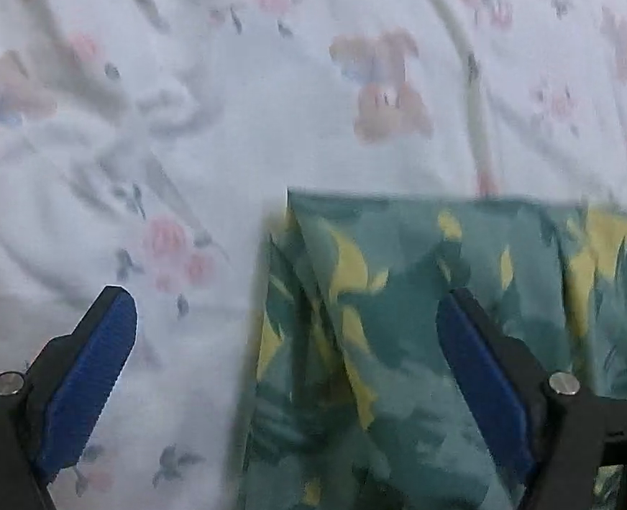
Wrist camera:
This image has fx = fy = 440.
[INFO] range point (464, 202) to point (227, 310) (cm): 10.8
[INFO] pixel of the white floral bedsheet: (354, 1)
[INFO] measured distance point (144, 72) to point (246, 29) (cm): 5.6
